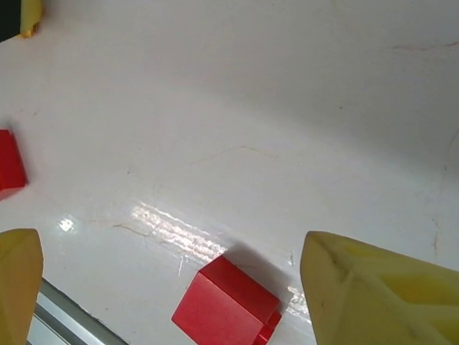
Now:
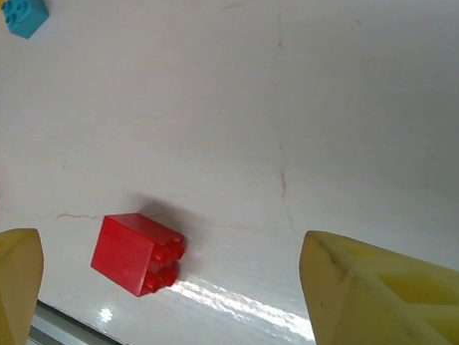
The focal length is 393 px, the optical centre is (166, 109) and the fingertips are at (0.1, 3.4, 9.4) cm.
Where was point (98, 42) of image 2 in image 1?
[197, 32]
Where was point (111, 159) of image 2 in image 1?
[195, 183]
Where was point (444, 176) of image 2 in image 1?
out of view
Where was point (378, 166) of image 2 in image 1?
out of view
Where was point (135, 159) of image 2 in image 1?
[229, 194]
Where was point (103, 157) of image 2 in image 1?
[184, 177]
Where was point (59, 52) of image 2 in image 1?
[139, 28]
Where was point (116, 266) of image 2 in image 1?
[207, 331]
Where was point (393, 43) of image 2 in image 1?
out of view
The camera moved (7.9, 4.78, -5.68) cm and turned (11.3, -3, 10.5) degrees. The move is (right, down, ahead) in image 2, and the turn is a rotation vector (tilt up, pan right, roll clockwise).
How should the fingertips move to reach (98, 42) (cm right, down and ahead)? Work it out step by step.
In image 1: (197, 32)
Lens distortion: small
With the camera's turn undone = (197, 32) rotated by (-11.3, 3, -10.5) degrees = (210, 104)
Parallax in x = 210 - 98 = 112 px
Pixels from centre = 210 - 166 = 44 px
Depth = (focal length · move right - pixels from centre · move ahead) / parallax = (393 · 7.9 - 44 · (-5.68)) / 112 = (3104.7 - (-249.92)) / 112 = 3354.62 / 112 = 30.0 cm
Right of the camera = (x - centre x) · depth / focal length = (98 - 166) · 30.0 / 393 = -5.2 cm
Down from the camera = (y - centre y) · depth / focal length = (42 - 109) · 30.0 / 393 = -5.1 cm
From the fingertips = (right, down, depth) - fingertips = (-5.2, -5.1, 30.0) - (0.1, 3.4, 9.4) = (-5.3, -8.5, 20.6) cm
Between the fingers? no
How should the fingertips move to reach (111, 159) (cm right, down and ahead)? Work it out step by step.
In image 1: (195, 183)
Lens distortion: small
With the camera's turn undone = (195, 183) rotated by (-11.3, 3, -10.5) degrees = (239, 259)
Parallax in x = 239 - 111 = 128 px
Pixels from centre = 239 - 166 = 73 px
Depth = (focal length · move right - pixels from centre · move ahead) / parallax = (393 · 7.9 - 73 · (-5.68)) / 128 = (3104.7 - (-414.64)) / 128 = 3519.34 / 128 = 27.5 cm
Right of the camera = (x - centre x) · depth / focal length = (111 - 166) · 27.5 / 393 = -3.8 cm
Down from the camera = (y - centre y) · depth / focal length = (159 - 109) · 27.5 / 393 = 3.5 cm
From the fingertips = (right, down, depth) - fingertips = (-3.8, 3.5, 27.5) - (0.1, 3.4, 9.4) = (-3.9, 0.1, 18.1) cm
Between the fingers? no
